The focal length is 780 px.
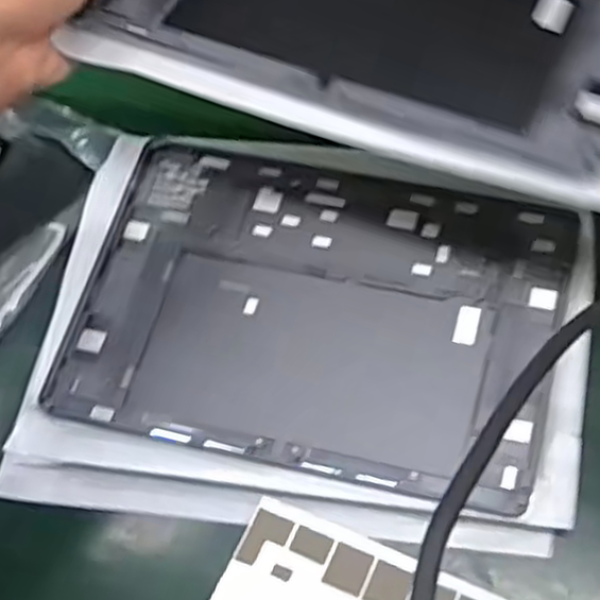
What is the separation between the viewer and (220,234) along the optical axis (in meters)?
0.46

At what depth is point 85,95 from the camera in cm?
54.9

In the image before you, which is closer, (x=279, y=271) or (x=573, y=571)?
(x=573, y=571)

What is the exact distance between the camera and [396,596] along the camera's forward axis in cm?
37.2

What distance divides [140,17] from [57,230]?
16.0cm

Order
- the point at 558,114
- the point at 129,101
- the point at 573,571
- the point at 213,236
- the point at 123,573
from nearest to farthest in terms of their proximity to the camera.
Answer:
the point at 558,114 < the point at 573,571 < the point at 123,573 < the point at 213,236 < the point at 129,101

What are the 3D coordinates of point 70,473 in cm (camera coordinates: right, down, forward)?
(-11.4, 8.9, 42.7)

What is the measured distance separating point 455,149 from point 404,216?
0.11 meters

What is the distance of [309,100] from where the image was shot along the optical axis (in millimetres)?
348

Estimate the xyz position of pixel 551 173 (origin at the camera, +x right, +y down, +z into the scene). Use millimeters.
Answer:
(104, -53, 310)

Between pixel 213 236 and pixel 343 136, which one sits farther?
pixel 213 236

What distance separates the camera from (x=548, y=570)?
1.190ft

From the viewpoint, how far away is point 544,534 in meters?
0.37

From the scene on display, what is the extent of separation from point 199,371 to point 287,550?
104 millimetres

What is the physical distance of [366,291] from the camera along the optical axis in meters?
0.42

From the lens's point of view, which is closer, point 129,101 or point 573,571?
point 573,571

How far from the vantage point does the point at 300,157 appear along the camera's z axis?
46.2 centimetres

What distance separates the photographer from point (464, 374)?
391 millimetres

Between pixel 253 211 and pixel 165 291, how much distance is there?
66 millimetres

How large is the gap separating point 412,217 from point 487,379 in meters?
0.10

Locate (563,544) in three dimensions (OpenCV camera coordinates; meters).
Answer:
(0.132, 0.123, 0.371)

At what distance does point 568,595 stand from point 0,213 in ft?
1.03

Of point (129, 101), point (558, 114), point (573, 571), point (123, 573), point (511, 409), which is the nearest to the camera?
point (511, 409)
